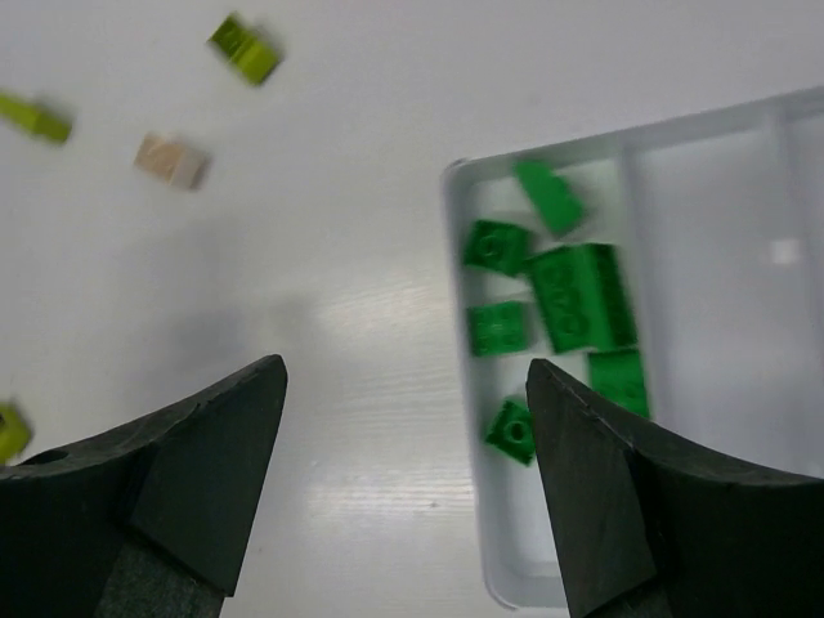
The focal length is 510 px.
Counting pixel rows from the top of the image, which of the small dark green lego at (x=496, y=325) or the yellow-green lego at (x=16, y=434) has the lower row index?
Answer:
the small dark green lego
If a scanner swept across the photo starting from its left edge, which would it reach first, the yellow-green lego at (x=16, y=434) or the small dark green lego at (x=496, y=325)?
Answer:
the yellow-green lego
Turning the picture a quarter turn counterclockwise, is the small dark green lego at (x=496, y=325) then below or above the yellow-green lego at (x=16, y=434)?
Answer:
above
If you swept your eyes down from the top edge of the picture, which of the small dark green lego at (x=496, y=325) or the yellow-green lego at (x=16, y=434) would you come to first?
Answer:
the small dark green lego
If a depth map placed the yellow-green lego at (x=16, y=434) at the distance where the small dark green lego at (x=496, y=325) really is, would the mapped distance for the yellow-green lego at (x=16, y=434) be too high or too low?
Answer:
too low
